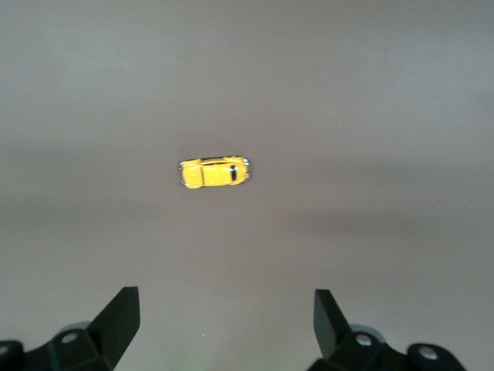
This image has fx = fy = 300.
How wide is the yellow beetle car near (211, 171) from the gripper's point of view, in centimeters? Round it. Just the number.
4
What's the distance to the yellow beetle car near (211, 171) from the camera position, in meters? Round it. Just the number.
0.47
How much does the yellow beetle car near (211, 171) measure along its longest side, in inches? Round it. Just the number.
4
